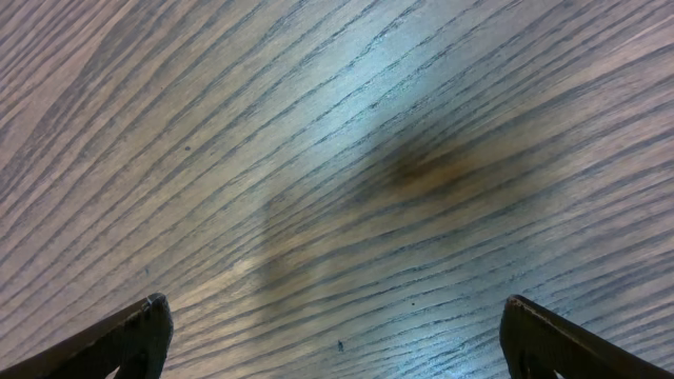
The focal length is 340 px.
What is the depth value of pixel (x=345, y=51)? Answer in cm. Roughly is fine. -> Roughly 13 centimeters.
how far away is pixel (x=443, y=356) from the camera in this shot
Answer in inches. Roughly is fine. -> That's 6 inches.
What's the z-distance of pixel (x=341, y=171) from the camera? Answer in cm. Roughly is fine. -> Somewhere near 14 centimeters.
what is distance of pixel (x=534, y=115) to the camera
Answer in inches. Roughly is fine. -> It's 5 inches away.
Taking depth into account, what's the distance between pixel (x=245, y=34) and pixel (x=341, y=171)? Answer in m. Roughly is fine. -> That's roughly 0.07 meters.
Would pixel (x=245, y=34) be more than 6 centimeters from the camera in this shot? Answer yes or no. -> yes
